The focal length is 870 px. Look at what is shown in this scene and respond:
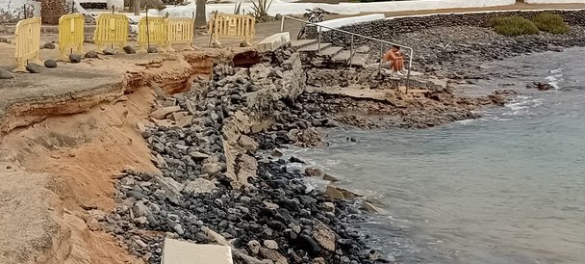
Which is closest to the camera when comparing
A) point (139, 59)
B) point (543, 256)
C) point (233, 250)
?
point (233, 250)

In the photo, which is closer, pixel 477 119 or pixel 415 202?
pixel 415 202

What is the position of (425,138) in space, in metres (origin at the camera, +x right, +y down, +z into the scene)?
(2.98, 0.14, 20.31)

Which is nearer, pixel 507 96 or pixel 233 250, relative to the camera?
pixel 233 250

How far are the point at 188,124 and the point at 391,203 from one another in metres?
4.13

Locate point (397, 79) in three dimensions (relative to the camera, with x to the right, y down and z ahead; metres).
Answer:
(3.03, -1.53, 25.97)

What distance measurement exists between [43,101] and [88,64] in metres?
5.27

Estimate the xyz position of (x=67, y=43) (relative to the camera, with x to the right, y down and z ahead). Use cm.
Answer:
(-456, -179, 1735)

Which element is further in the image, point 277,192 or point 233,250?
point 277,192

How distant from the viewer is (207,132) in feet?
51.3

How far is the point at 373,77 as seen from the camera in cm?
2597

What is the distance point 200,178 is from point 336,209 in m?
2.09

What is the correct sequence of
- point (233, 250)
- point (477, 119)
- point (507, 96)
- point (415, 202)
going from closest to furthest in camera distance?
point (233, 250)
point (415, 202)
point (477, 119)
point (507, 96)

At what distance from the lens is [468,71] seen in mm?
33496

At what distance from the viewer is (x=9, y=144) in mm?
10259

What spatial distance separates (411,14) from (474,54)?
5117 mm

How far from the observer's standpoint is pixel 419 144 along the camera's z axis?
64.3 feet

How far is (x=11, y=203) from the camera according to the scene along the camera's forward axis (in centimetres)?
716

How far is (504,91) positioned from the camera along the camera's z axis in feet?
94.3

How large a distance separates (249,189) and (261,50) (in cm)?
1238

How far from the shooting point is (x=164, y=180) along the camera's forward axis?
11576mm

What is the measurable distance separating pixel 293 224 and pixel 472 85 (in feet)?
65.4

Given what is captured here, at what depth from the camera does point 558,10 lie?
5166cm
